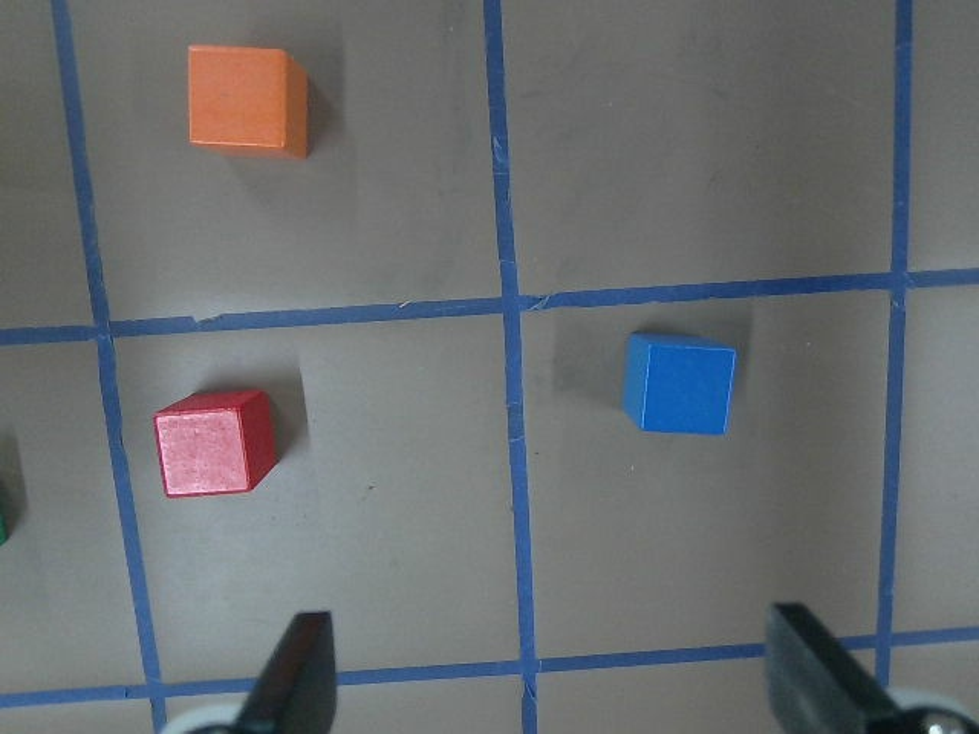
In pixel coordinates, is x of the red block at [216, 439] minus x of the blue block at [678, 375] negative or positive?
Answer: Negative.
If a spotlight sweeping sideways lit the red block at [216, 439] first and then the blue block at [678, 375], which way was it moving, right or left?
Answer: Right.
